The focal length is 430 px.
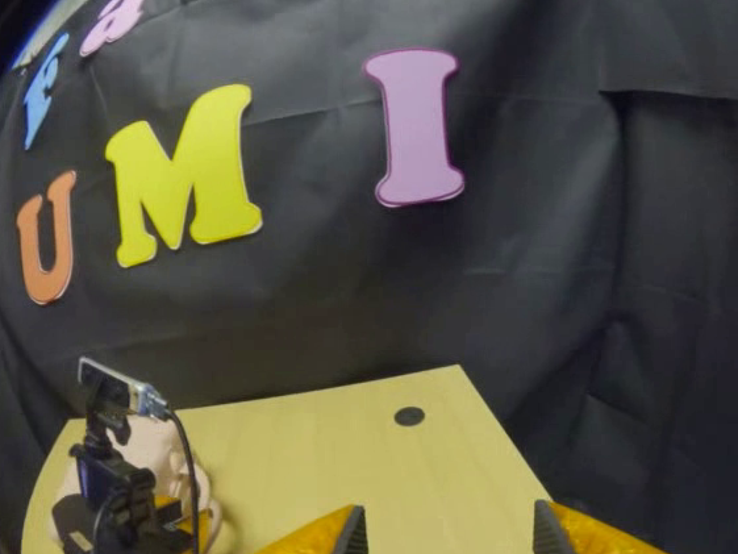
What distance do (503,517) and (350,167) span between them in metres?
0.682

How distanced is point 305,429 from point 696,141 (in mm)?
1010

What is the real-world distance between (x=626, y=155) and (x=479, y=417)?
734mm

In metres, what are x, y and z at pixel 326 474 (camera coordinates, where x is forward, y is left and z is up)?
(0.615, 0.075, -0.345)

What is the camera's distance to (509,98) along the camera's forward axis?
781 mm

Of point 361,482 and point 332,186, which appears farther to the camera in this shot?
point 332,186

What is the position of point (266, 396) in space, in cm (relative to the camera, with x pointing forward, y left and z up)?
(89.6, 23.0, -28.5)

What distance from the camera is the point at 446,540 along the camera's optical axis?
452mm

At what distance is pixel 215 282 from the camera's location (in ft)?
2.636

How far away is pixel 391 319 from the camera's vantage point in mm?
865

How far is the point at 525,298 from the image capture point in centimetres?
89.2

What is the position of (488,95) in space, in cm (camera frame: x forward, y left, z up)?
(76.1, -21.3, 41.5)

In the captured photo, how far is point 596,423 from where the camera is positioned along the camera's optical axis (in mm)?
978

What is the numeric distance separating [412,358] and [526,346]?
267 millimetres

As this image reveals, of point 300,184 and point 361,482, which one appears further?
point 300,184

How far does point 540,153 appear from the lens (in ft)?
2.712

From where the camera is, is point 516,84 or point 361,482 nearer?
point 361,482

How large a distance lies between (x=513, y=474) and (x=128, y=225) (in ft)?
2.823

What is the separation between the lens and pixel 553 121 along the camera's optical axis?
0.812 m

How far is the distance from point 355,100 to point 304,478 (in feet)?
2.378

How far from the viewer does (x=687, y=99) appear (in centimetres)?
64.9
